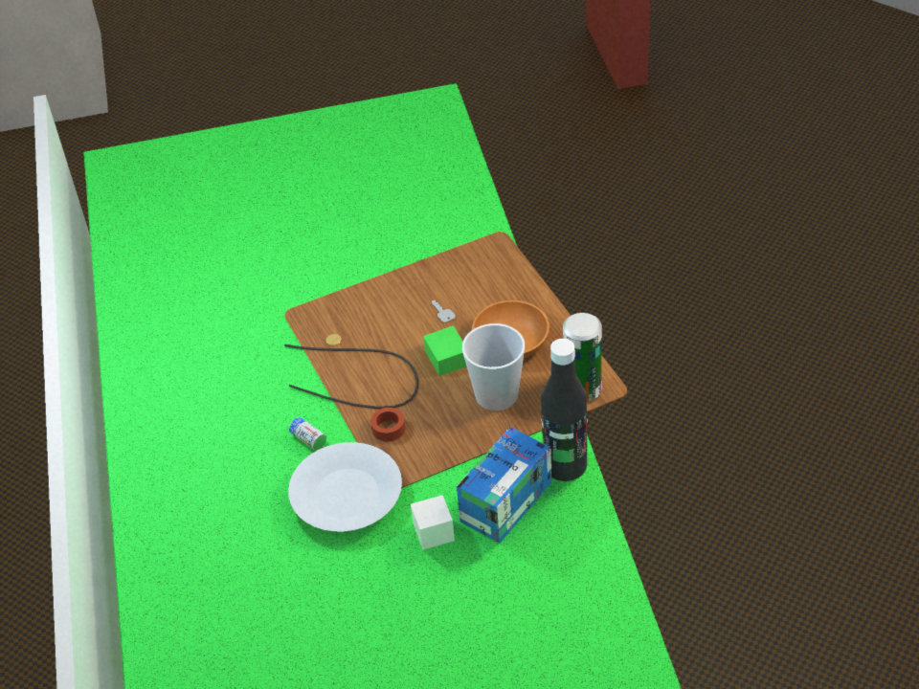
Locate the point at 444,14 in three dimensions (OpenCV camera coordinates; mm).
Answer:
(-42, -927, 4318)

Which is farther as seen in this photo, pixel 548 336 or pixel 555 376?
pixel 548 336

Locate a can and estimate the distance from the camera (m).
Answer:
[586, 350], 2.095 m

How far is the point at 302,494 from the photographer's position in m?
2.076

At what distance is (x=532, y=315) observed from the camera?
7.462 feet

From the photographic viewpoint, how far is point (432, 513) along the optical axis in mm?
2003

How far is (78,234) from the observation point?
2641mm

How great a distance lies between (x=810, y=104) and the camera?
3930mm

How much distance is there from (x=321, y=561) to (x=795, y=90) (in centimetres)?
241.5

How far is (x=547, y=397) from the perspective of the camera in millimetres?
1987

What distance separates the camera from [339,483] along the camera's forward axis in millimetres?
2096

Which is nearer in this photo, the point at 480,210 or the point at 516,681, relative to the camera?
the point at 516,681

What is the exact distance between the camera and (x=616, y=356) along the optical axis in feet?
11.019

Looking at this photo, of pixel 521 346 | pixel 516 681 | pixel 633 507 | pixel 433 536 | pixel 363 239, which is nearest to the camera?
pixel 516 681

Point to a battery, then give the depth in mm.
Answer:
(307,433), 2139 mm

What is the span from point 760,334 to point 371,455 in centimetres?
149.7

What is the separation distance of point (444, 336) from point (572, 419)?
0.318 metres

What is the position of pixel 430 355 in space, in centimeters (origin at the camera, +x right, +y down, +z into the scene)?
(-4.3, 1.6, 224.2)

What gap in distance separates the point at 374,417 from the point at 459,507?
212mm
